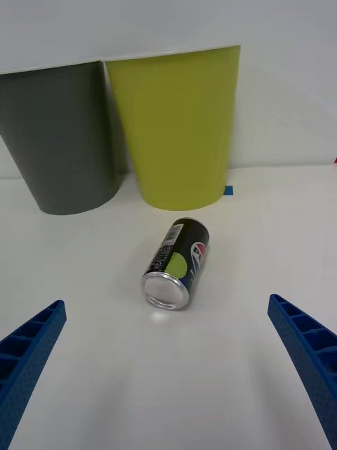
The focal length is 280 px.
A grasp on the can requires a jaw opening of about 4.9 cm.
